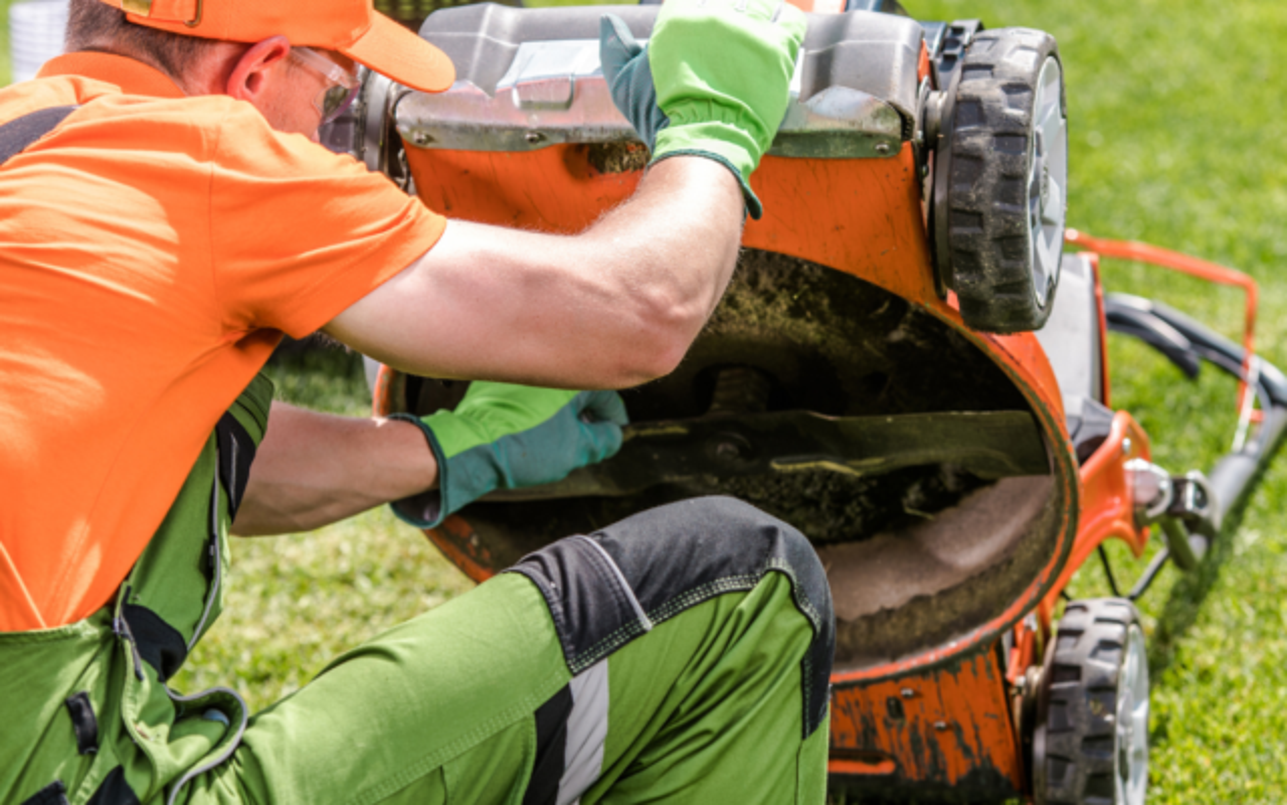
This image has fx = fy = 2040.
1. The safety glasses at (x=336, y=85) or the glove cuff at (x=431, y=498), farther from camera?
The glove cuff.
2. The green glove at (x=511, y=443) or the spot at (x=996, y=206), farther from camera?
The green glove at (x=511, y=443).
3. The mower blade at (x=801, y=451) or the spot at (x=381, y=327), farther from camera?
The mower blade at (x=801, y=451).
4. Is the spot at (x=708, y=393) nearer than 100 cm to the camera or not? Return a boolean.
False
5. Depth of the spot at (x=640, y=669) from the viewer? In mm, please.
1214 mm.
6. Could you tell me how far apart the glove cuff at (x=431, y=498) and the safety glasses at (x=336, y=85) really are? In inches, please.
13.8 in.
